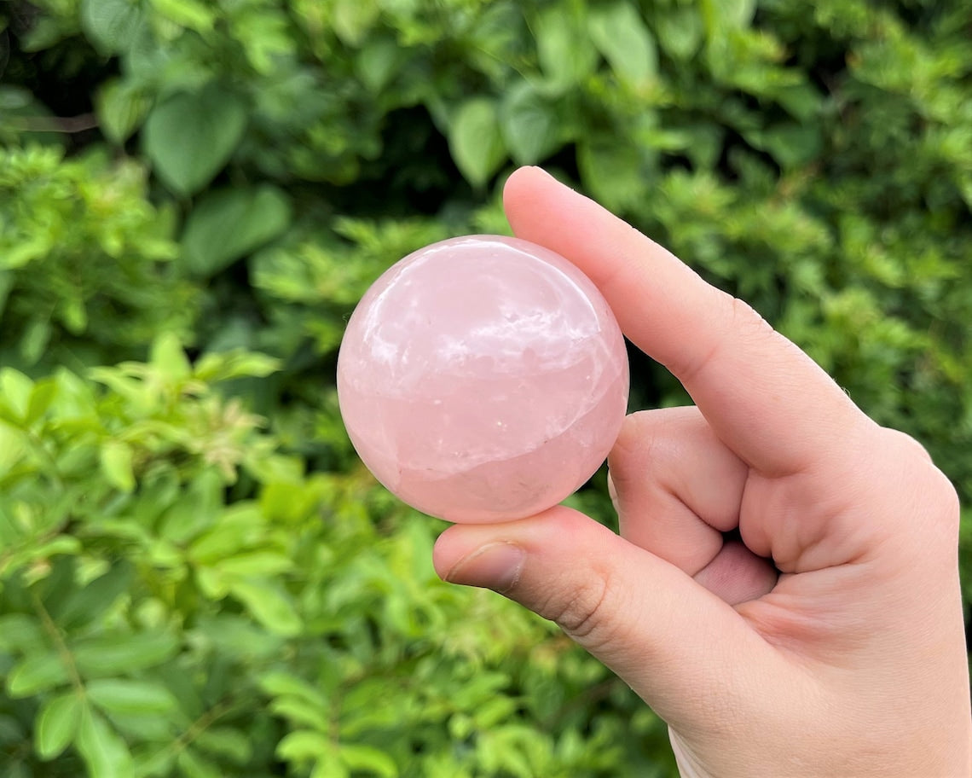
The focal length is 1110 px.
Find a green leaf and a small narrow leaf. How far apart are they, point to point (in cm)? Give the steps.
Green leaf: pixel (193, 137), depth ≈ 57.7 cm
Small narrow leaf: pixel (123, 653), depth ≈ 33.6 cm
Offset in the image plane ≈ 21.4 cm
Depth offset = 57.7 - 33.6 = 24.1 cm
Total distance = sqrt(offset in the image plane^2 + depth offset^2) = sqrt(21.4^2 + 24.1^2) = 32.2 cm
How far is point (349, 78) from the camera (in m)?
0.597
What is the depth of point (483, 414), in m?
0.316
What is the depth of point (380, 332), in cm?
32.6
